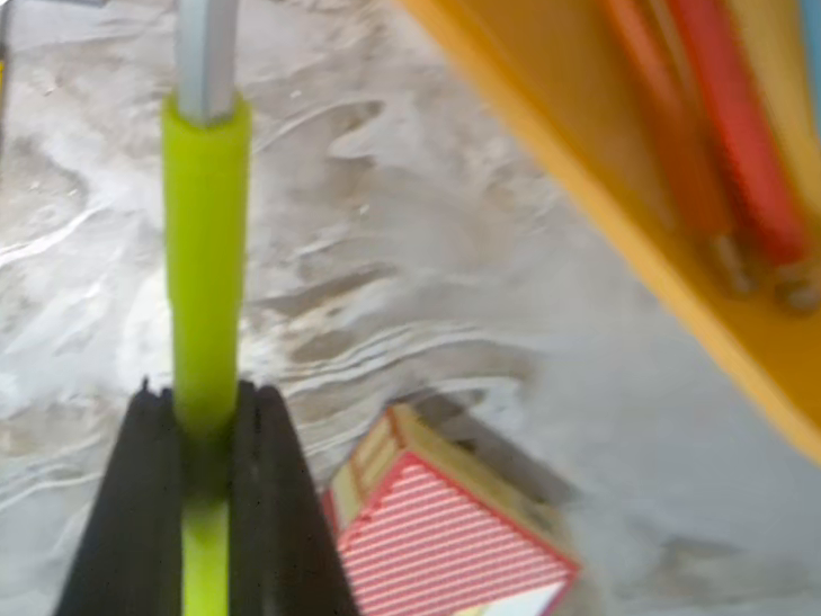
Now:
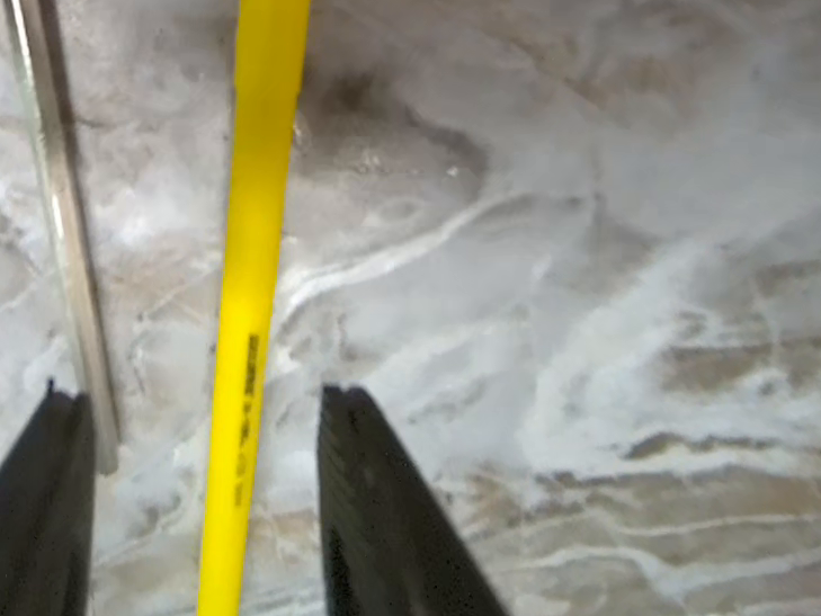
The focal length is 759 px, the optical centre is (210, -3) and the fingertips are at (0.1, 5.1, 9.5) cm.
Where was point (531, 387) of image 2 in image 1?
[120, 331]
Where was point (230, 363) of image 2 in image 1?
out of view
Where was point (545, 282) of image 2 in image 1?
[121, 261]
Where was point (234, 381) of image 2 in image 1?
out of view
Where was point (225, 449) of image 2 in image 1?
out of view
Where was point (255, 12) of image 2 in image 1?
out of view
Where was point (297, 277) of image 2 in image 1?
out of view
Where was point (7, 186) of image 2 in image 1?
out of view
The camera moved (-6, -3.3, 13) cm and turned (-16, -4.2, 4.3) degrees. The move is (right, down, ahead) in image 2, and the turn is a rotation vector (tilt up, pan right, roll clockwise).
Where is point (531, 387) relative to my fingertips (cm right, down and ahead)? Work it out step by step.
Match in image 1: (120, 331)
Lens distortion: small
Without the rotation = (120, 331) rotated by (16, 4.2, -4.3) degrees = (197, 103)
Shift in x = 197 - 531 = -334 px
Pixels from centre = 197 - 210 = -13 px
Depth = (focal length * move right - pixels from centre * move ahead) / shift = (759 * (-6) - (-13) * 13) / (-334) = (-4554 - (-169)) / (-334) = -4385 / (-334) = 13.1 cm
Right of the camera ≈ 5.5 cm
Down from the camera ≈ 6.3 cm
Offset = (right, down, depth) - fingertips = (5.5, 6.3, 13.1) - (0.1, 5.1, 9.5) = (5.4, 1.2, 3.6) cm
If I closed now, would that point be between the fingertips? no
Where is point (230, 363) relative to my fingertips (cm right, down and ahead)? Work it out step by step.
Match in image 1: out of view, so can't triangulate
Depth by eye ≈ 12.1 cm
Right of the camera ≈ 0.3 cm
Down from the camera ≈ 5.4 cm
Offset = (right, down, depth) - fingertips = (0.3, 5.4, 12.1) - (0.1, 5.1, 9.5) = (0.2, 0.3, 2.6) cm
If I closed now, would that point be between the fingertips? no
